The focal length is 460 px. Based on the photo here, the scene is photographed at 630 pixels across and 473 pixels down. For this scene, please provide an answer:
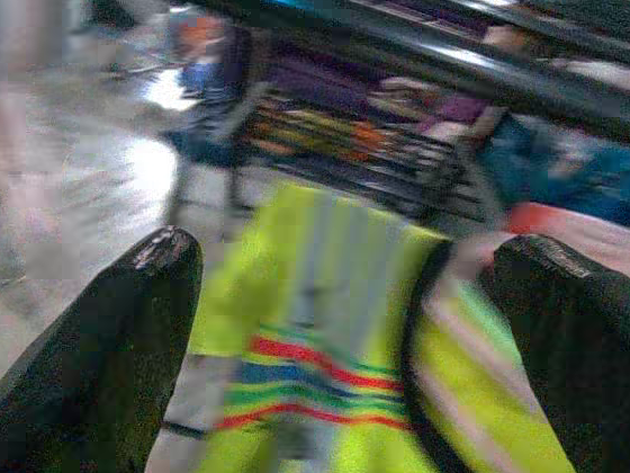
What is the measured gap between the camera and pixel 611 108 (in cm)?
15.4

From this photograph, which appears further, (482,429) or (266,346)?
(266,346)

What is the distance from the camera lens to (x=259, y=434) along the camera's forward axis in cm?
37.1

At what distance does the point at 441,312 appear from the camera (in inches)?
9.05

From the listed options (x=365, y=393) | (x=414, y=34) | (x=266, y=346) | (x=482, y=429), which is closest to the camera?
(x=414, y=34)

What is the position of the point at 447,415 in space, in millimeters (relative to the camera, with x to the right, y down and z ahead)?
(67, 90, 235)

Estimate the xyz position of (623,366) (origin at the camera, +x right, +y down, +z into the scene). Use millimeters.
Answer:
(44, 19, 66)

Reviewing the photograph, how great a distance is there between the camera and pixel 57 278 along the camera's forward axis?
1.060m

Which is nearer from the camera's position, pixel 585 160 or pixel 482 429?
pixel 482 429

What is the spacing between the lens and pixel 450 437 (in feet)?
0.771

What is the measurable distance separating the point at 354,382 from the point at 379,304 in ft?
0.173

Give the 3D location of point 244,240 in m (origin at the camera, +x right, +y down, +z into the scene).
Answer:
(-0.056, 0.003, 0.366)

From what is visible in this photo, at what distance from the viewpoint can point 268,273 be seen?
14.12 inches

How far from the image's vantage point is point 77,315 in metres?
0.067

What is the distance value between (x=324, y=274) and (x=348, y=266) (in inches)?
0.90

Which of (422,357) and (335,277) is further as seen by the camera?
(335,277)

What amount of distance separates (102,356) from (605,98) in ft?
0.553

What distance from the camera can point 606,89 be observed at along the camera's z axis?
0.153 metres

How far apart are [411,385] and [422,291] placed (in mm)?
53

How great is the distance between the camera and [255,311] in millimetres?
375

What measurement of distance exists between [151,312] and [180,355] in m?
0.021

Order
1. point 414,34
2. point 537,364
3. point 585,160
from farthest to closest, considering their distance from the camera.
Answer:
1. point 585,160
2. point 414,34
3. point 537,364

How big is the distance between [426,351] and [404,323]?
0.061 feet
